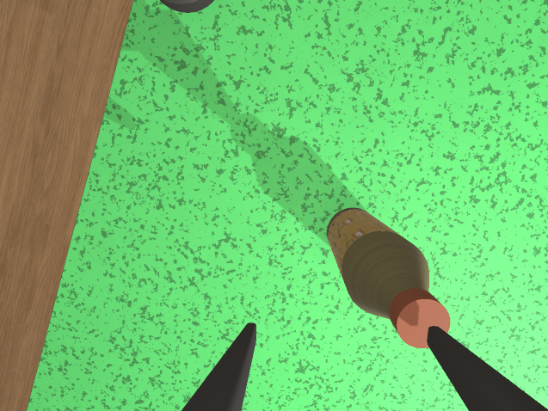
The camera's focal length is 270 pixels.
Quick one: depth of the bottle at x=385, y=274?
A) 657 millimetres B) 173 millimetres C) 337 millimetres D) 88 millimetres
B
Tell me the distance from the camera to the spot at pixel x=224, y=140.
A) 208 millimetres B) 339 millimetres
B
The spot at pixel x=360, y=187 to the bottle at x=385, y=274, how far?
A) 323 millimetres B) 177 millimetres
B
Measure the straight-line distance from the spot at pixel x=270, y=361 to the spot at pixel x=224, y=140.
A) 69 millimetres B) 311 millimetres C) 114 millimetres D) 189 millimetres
B
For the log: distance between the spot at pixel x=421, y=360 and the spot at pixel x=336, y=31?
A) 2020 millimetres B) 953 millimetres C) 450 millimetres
C
